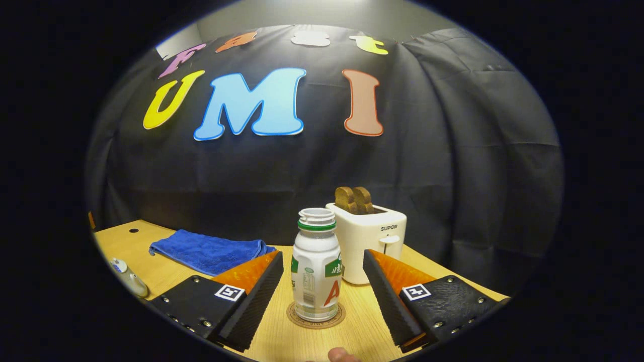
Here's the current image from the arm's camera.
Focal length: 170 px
**Question:** i need the depth for the white toaster located at [370, 236]
**Answer:** 9.6 inches, roughly.

**Question:** Pixel [424, 243] is it farther from camera than pixel [456, 134]? Reply YES or NO.
**Answer:** YES

**Question:** From this vantage point, how far off is pixel [450, 253]?
**Answer:** Its depth is about 15.5 inches.

**Question:** How much farther from the viewer is pixel [322, 69] than pixel [207, 127]?
**Answer:** 3.0 inches farther.

**Question:** Report the point-to-point distance between the white toaster located at [370, 236] and pixel [207, 127].
**Answer:** 21.0 inches

